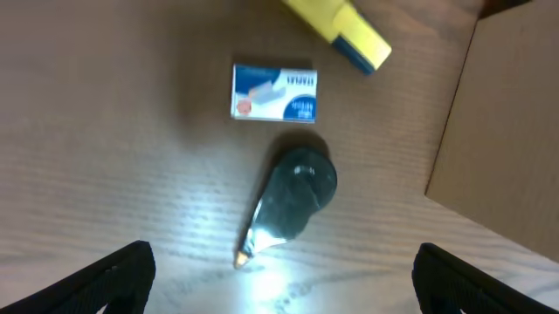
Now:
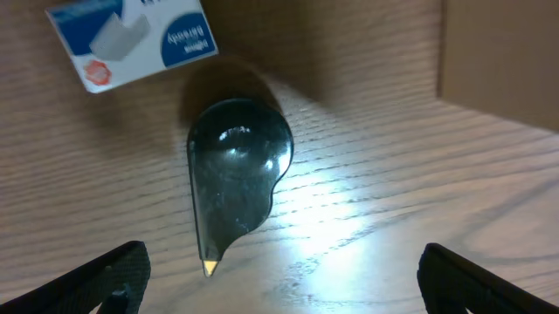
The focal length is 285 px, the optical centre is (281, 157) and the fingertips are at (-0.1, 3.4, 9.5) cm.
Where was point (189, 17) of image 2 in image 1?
[308, 98]
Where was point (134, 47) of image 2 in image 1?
[272, 100]
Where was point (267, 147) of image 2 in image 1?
[321, 188]
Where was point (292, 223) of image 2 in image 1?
[304, 249]
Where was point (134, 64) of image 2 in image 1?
[266, 109]
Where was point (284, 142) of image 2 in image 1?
[330, 189]
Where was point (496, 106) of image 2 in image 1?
[468, 209]
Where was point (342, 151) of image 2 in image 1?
[356, 209]
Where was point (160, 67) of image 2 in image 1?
[279, 117]
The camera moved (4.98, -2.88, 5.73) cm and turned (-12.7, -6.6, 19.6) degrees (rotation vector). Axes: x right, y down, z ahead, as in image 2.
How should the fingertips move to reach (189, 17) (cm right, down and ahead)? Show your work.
Match in image 1: (308, 98)
Lens distortion: small
Without the rotation = (308, 98) rotated by (12.7, 6.6, -19.6) degrees = (310, 15)
Shift in x = 310 − 189 = 121 px
Pixels from centre = 310 − 281 = 29 px
Depth = (focal length × move right − pixels from centre × move ahead) / shift = (285 × 4.98 − 29 × 5.73) / 121 = (1419.3 − 166.17) / 121 = 1253.13 / 121 = 10.4 cm
Right of the camera = (x − centre x) × depth / focal length = (189 − 281) × 10.4 / 285 = -3.4 cm
Down from the camera = (y − centre y) × depth / focal length = (17 − 157) × 10.4 / 285 = -5.1 cm
Offset = (right, down, depth) − fingertips = (-3.4, -5.1, 10.4) − (-0.1, 3.4, 9.5) = (-3.3, -8.5, 0.9) cm
Between the fingers? no
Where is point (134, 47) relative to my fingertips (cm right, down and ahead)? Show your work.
Match in image 1: (272, 100)
Lens distortion: small
Without the rotation = (272, 100) rotated by (12.7, 6.6, -19.6) degrees = (274, 33)
Shift in x = 274 − 134 = 140 px
Pixels from centre = 274 − 281 = -7 px
Depth = (focal length × move right − pixels from centre × move ahead) / shift = (285 × 4.98 − (-7) × 5.73) / 140 = (1419.3 − (-40.11)) / 140 = 1459.41 / 140 = 10.4 cm
Right of the camera = (x − centre x) × depth / focal length = (134 − 281) × 10.4 / 285 = -5.4 cm
Down from the camera = (y − centre y) × depth / focal length = (47 − 157) × 10.4 / 285 = -4.0 cm
Offset = (right, down, depth) − fingertips = (-5.4, -4.0, 10.4) − (-0.1, 3.4, 9.5) = (-5.3, -7.4, 0.9) cm
Between the fingers? no
